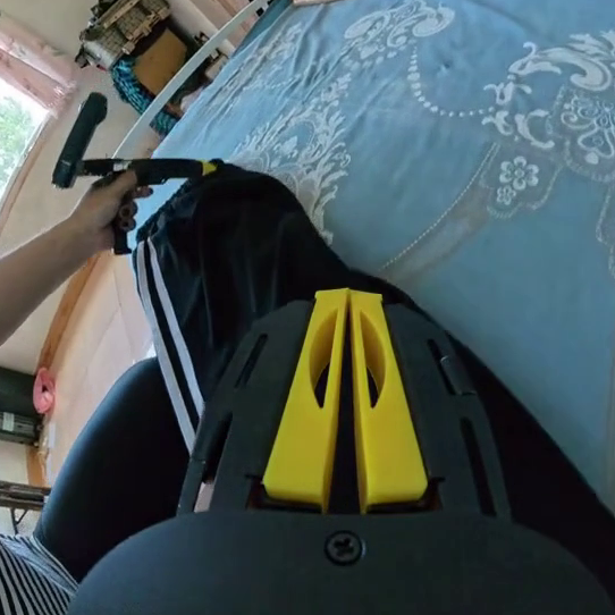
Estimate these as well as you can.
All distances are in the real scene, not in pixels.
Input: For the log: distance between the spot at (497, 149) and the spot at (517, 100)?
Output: The 3D distance between the spot at (497, 149) and the spot at (517, 100) comes to 3.3 in.
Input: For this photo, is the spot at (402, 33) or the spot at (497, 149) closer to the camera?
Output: Between the spot at (402, 33) and the spot at (497, 149), the one more in the foreground is the spot at (497, 149).
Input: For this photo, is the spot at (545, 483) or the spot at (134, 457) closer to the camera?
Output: Out of the spot at (545, 483) and the spot at (134, 457), closest to the camera is the spot at (545, 483).
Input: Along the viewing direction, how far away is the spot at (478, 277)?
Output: Relative to the camera, the spot at (478, 277) sits at a depth of 9.5 in.
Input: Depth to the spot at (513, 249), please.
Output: The image puts the spot at (513, 249) at a depth of 9.1 in.
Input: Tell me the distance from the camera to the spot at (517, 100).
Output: From the look of it, the spot at (517, 100) is 10.4 in from the camera.
